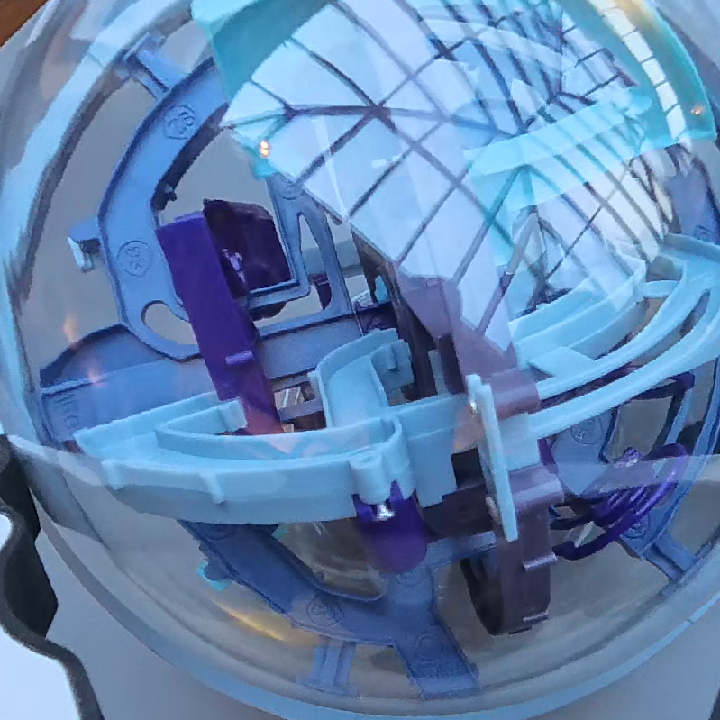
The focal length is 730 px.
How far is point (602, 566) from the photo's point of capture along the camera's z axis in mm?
108

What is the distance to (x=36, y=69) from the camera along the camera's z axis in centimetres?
12.7

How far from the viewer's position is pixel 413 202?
0.102 meters

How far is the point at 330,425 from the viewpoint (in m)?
0.102

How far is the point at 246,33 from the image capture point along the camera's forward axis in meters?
0.113

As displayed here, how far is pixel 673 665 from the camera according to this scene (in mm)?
198
